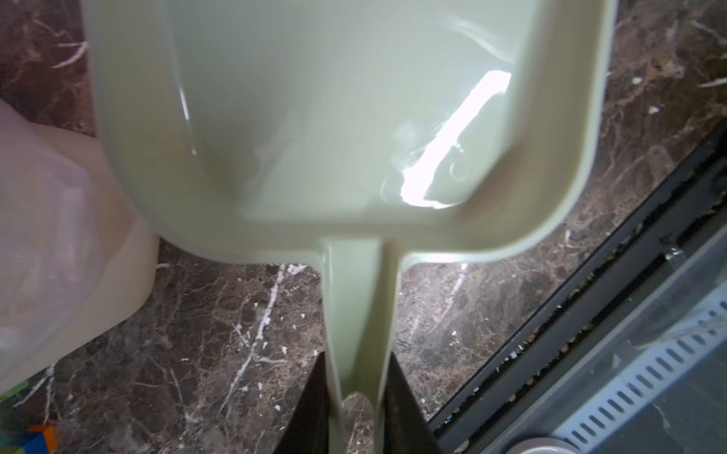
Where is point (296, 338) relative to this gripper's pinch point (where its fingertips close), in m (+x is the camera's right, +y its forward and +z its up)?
(-0.065, 0.185, -0.071)

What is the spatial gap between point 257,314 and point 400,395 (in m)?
0.256

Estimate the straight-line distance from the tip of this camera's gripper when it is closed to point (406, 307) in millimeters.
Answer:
174

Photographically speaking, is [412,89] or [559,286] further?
[559,286]

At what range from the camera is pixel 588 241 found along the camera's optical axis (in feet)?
0.748

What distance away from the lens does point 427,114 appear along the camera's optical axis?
0.239 ft

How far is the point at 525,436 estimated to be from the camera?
0.843ft

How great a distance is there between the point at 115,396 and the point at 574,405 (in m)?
0.527

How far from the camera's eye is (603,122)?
0.214m

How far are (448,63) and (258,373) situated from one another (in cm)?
33.2

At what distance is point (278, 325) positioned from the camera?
280 mm

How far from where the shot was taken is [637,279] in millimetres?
226

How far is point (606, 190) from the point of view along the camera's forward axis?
220mm

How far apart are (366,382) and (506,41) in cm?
9.9

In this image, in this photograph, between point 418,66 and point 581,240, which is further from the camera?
point 581,240

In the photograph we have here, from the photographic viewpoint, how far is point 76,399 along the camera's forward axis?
336mm

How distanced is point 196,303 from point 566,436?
406 mm

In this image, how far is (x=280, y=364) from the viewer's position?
0.287 m

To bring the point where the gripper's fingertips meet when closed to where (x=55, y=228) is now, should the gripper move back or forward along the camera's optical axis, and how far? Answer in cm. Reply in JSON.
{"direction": "forward", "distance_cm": 6.7}

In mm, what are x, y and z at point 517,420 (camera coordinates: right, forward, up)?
(162, 257, -189)

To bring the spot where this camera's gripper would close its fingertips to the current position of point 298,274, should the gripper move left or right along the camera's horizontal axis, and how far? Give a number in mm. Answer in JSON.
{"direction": "left", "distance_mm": 60}

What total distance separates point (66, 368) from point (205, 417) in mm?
198

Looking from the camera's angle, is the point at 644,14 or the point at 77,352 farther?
the point at 77,352

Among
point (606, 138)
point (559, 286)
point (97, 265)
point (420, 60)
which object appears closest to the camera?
point (420, 60)

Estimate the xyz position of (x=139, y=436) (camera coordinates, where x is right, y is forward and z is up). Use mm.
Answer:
(-281, 330, -263)

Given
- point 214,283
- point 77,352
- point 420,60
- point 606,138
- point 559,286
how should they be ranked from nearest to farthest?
point 420,60, point 606,138, point 559,286, point 214,283, point 77,352

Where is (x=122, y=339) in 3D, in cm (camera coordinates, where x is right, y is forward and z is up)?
(-28.6, 31.2, -13.8)
